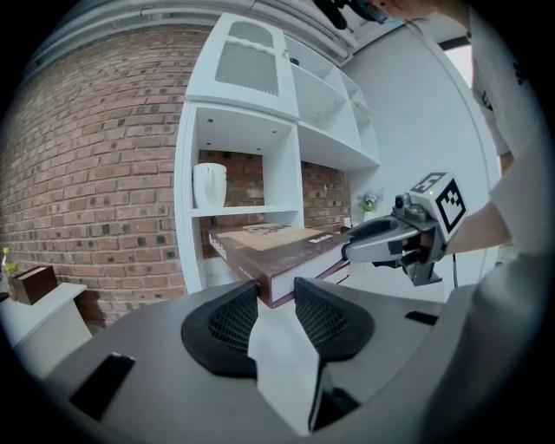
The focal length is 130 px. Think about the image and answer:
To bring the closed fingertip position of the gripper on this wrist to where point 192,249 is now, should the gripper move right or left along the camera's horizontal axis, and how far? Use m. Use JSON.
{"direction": "left", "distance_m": 0.173}

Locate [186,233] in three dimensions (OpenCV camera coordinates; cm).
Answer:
(-17.5, 2.7, 22.2)

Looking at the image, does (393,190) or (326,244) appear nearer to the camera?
(326,244)

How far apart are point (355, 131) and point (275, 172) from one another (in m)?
0.493

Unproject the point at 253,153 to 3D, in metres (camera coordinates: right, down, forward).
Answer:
(-0.095, -0.274, 0.500)

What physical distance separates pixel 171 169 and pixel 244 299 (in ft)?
1.934

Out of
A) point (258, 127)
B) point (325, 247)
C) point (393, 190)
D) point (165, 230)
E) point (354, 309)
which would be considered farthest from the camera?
point (393, 190)

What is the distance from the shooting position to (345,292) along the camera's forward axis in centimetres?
6.6

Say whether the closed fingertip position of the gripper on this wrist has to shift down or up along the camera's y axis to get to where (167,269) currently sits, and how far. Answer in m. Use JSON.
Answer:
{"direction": "down", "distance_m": 0.153}

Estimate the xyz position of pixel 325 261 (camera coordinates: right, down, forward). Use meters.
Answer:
(0.048, 0.041, 0.122)

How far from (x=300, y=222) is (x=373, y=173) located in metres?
0.747

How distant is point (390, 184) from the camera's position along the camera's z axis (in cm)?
63.6

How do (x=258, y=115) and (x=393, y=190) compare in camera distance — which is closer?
(x=258, y=115)

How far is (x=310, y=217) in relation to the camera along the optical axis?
2.566ft

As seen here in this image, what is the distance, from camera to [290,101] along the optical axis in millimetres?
303

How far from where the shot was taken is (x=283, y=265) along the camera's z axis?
101 millimetres

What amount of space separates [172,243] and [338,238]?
0.582 metres

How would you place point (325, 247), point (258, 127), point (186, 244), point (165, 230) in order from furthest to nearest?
1. point (165, 230)
2. point (258, 127)
3. point (186, 244)
4. point (325, 247)

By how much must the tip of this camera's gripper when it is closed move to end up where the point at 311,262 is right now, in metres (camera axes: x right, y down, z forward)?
(0.023, -0.016, 0.000)

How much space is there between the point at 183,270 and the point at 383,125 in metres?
1.193

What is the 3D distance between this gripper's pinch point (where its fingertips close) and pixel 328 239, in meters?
0.069

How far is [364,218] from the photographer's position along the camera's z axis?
30.11 inches

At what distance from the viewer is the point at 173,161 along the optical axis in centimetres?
42.5

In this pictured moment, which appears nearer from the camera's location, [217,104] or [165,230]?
[217,104]

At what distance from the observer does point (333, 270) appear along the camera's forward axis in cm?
13.0

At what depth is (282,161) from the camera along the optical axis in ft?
1.296

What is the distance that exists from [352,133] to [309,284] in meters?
0.753
